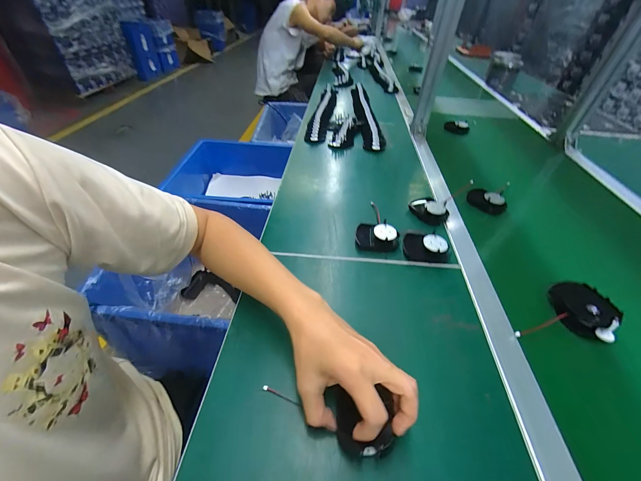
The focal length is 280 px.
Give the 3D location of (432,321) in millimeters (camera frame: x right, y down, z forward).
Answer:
(156, 112, 389)

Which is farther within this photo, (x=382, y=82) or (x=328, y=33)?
(x=328, y=33)

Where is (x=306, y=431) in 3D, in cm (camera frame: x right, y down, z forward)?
(-1.5, 20.3, 29.6)

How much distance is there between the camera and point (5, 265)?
0.599 ft

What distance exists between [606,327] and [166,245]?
566 millimetres

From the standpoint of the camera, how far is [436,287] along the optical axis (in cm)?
43.7

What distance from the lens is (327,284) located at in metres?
0.44

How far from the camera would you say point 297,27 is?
4.584 feet

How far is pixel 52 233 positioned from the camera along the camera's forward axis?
0.21m

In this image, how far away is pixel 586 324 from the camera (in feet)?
1.25

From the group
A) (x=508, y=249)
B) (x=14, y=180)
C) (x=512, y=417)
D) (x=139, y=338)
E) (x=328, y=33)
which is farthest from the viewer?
(x=328, y=33)

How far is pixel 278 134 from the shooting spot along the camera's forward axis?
1.65 meters

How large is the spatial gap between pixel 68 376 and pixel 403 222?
1.753 feet

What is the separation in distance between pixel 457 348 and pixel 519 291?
1.03 meters

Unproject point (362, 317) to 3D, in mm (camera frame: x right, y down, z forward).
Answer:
(61, 112, 402)

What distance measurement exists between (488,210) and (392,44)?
1986 mm

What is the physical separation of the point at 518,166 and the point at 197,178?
1.29 meters

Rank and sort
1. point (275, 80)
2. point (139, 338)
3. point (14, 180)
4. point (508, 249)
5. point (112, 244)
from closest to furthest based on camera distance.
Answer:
point (14, 180)
point (112, 244)
point (139, 338)
point (508, 249)
point (275, 80)

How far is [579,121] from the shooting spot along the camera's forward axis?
2.611ft

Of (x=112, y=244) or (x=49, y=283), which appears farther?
(x=112, y=244)

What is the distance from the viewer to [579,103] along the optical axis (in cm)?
79.0

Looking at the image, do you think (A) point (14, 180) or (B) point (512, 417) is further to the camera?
(B) point (512, 417)

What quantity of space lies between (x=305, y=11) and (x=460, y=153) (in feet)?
3.12
